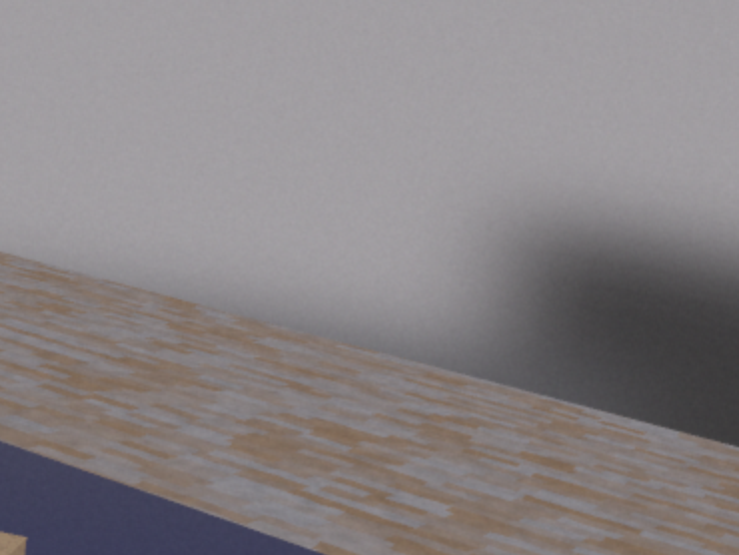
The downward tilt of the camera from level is 8°.
